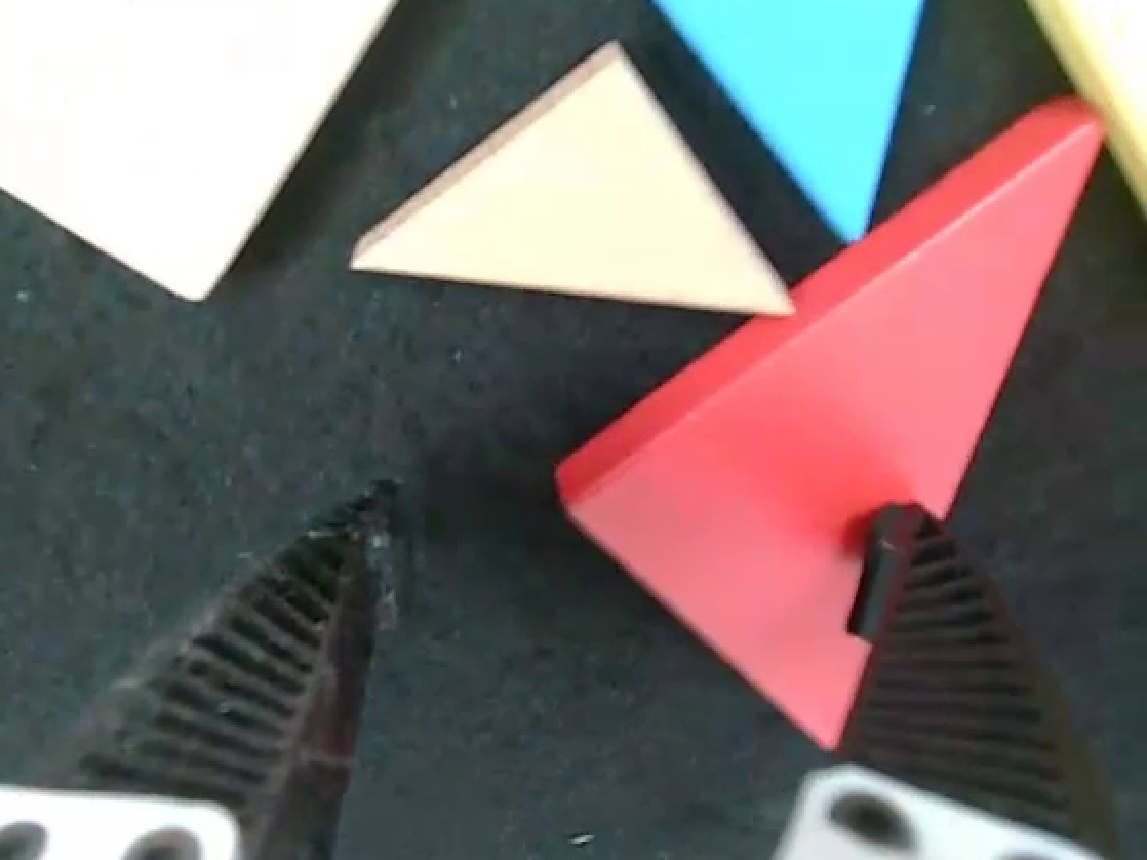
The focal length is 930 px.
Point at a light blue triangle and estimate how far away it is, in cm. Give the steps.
Position in the image: (819, 19)
Opposite edges: (664, 15), (904, 76)
Span in pixels = sqrt((904 - 664)**2 + (76 - 15)**2) = 248 px
Actual span ~ 2.6 cm
Depth = focal length * actual span / span in pixels = 930 * 2.6 / 248 = 9.8 cm
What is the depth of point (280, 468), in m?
0.124
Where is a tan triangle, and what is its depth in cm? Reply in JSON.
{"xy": [581, 204], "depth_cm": 9.8}
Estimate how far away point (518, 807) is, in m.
0.157
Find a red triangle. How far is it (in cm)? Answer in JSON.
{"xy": [819, 450], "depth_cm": 11.4}
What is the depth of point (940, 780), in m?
0.079
